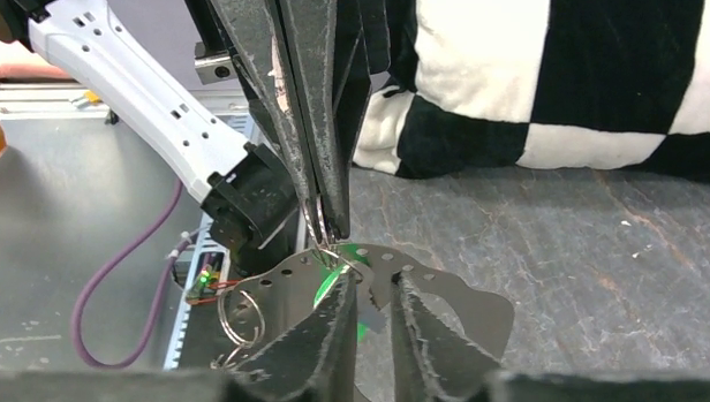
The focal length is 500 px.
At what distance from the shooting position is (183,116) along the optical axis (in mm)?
448

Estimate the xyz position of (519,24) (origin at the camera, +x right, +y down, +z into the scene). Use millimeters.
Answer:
(161, -171, 485)

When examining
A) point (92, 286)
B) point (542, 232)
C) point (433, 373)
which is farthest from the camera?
point (542, 232)

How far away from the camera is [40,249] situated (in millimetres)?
592

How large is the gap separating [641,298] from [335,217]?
19.06 inches

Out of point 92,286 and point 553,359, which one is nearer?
point 92,286

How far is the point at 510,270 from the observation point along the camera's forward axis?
546 mm

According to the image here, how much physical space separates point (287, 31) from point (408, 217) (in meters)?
0.46

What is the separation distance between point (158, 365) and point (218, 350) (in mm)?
59

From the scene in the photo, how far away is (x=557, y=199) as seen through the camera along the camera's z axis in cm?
61.0

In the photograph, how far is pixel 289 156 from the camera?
6.12 inches

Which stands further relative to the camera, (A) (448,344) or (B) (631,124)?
(B) (631,124)

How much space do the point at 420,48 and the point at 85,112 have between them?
0.51 metres

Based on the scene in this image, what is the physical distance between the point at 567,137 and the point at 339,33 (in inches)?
16.72

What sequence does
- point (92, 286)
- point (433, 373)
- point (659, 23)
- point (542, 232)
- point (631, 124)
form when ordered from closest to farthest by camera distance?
1. point (433, 373)
2. point (92, 286)
3. point (659, 23)
4. point (631, 124)
5. point (542, 232)

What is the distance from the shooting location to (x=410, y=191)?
62.9cm

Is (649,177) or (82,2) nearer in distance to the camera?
(82,2)

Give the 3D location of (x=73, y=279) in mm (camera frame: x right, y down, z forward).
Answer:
(-313, 88, 563)

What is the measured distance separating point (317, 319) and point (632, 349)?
0.48 meters

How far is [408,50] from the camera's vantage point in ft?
1.85

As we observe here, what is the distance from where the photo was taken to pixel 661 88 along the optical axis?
0.49m

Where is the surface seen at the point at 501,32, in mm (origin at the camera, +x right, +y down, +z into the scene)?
(145, -165, 491)

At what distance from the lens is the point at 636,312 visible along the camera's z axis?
50.2 cm
